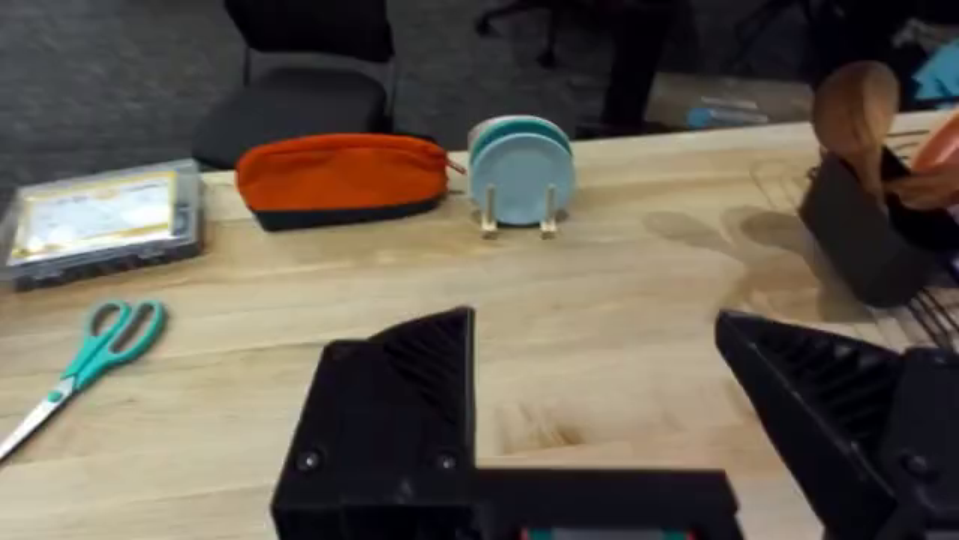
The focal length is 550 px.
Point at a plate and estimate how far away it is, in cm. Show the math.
Pixel: (525, 162)
Edge pixels: (469, 180), (574, 180)
Span in the image = 574 - 469 = 105 px
True span ~ 11.4 cm
Distance from the camera = focal length * true span / span in the image = 550 * 11.4 / 105 = 59.7 cm
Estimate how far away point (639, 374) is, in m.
0.530
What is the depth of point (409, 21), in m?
2.627
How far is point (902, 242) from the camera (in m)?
0.467
